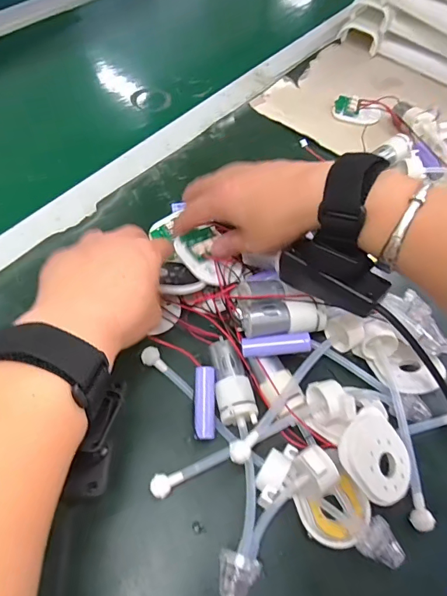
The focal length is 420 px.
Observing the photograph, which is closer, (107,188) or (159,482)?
(159,482)

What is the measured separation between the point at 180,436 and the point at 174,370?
49mm

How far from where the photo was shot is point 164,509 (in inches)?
10.88

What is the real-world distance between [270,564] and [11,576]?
17.1 centimetres

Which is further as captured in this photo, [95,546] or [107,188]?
[107,188]

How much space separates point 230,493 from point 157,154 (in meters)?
0.343

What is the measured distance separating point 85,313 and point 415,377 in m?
0.234

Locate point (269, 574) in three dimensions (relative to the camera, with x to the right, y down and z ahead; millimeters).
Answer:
(29, 172, 262)

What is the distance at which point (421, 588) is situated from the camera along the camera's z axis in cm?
26.0

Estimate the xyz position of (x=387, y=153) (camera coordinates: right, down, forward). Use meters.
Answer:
(0.176, -0.156, 0.453)

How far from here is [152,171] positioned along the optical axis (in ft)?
1.421

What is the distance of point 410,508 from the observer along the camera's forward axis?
0.915ft

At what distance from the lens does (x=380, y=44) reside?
23.19 inches

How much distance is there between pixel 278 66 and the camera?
1.838 feet

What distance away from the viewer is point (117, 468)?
0.288 metres

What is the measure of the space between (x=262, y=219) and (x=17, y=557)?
22.0 centimetres

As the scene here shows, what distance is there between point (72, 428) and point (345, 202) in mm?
189

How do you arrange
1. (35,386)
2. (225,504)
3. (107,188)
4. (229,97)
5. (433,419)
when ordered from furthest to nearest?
(229,97)
(107,188)
(433,419)
(225,504)
(35,386)

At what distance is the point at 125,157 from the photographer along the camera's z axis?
0.450 m

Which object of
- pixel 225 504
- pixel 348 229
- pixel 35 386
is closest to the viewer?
pixel 35 386

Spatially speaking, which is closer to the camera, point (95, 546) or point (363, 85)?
point (95, 546)

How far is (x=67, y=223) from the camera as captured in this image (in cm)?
39.0

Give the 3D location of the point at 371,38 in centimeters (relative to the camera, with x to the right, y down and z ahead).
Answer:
(21.1, -37.0, 60.0)
